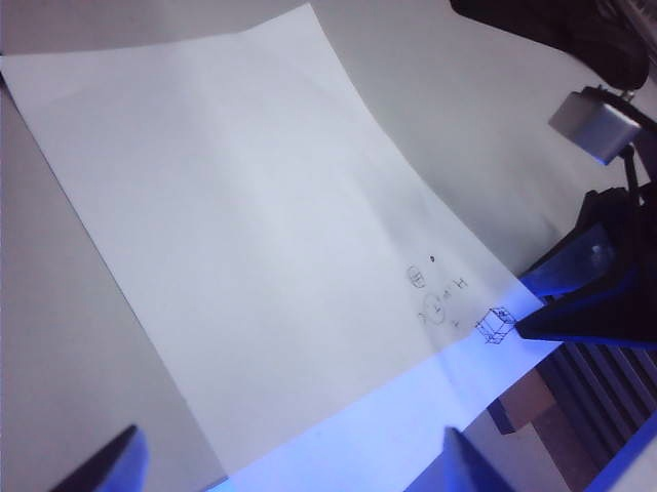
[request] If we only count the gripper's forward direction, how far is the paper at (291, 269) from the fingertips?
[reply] 15.3 centimeters
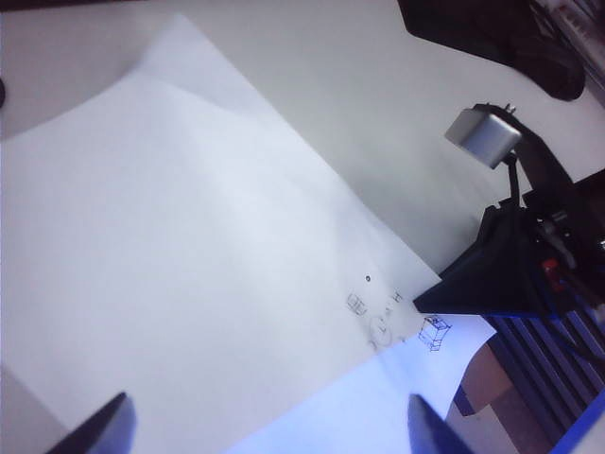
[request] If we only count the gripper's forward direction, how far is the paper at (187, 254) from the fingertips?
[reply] 14.3 centimeters
